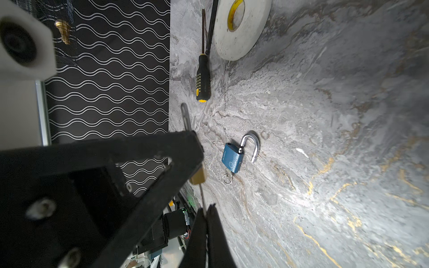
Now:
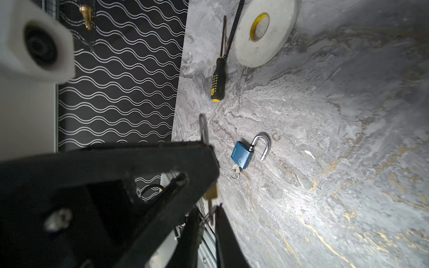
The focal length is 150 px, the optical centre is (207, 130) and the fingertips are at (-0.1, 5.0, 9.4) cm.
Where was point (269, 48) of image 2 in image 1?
[247, 36]
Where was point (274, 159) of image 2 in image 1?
[265, 160]
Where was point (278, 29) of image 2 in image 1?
[255, 13]
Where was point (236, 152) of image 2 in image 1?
[226, 155]
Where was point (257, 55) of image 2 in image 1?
[236, 47]
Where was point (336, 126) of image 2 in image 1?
[328, 117]
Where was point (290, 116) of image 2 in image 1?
[277, 110]
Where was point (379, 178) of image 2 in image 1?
[386, 177]
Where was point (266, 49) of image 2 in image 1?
[244, 38]
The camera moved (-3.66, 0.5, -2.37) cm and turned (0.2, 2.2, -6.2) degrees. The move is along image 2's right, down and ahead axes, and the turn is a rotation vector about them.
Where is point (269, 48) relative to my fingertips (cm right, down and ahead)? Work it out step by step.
Match in image 1: (247, 36)
Lens distortion: small
Without the rotation = (247, 36) rotated by (-0.2, -2.2, 6.2) degrees = (251, 42)
Parallax in x = 251 - 269 = -18 px
Pixels from centre = 251 - 207 = 44 px
Depth = (focal length * move right - pixels from centre * move ahead) / parallax = (150 * (-3.66) - 44 * (-2.37)) / (-18) = (-549 - (-104.28)) / (-18) = -444.72 / (-18) = 24.7 cm
Right of the camera: about 10.3 cm
Down from the camera: about -12.7 cm
From the fingertips = (right, down, depth) - fingertips = (10.3, -12.7, 24.7) - (-0.1, 5.0, 9.4) = (10.4, -17.7, 15.3) cm
Is that point where the fingertips would close? no
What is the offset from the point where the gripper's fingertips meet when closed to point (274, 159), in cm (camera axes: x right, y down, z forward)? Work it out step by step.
Match in image 1: (265, 160)
Lens distortion: small
Without the rotation = (265, 160) rotated by (-0.2, -2.2, 6.2) degrees = (255, 166)
Parallax in x = 255 - 274 = -19 px
Pixels from centre = 255 - 207 = 48 px
Depth = (focal length * move right - pixels from centre * move ahead) / parallax = (150 * (-3.66) - 48 * (-2.37)) / (-19) = (-549 - (-113.76)) / (-19) = -435.24 / (-19) = 22.9 cm
Right of the camera: about 10.3 cm
Down from the camera: about 4.2 cm
From the fingertips = (right, down, depth) - fingertips = (10.3, 4.2, 22.9) - (-0.1, 5.0, 9.4) = (10.4, -0.8, 13.5) cm
Is that point where the fingertips would close? no
